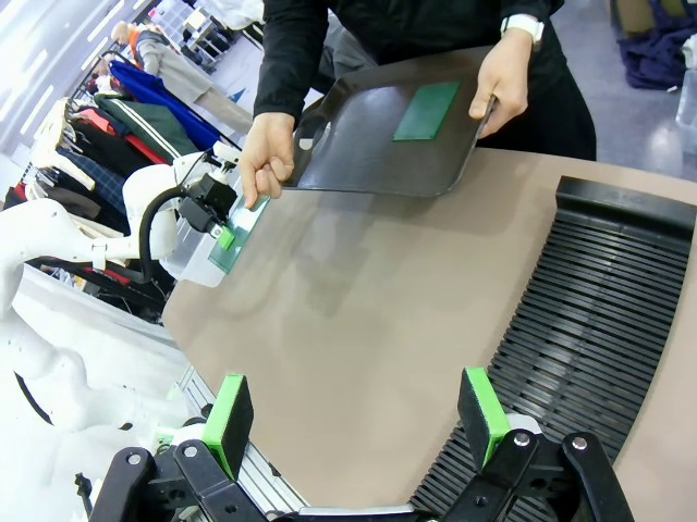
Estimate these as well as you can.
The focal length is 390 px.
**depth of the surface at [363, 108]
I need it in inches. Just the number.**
27.2

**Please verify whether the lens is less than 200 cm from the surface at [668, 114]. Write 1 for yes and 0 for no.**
1

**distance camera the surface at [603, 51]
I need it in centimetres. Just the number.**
155.5

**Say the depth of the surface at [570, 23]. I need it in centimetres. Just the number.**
178.3

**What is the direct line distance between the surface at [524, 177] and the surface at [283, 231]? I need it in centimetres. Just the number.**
49.4

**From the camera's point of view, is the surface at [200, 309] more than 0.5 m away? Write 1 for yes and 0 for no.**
1

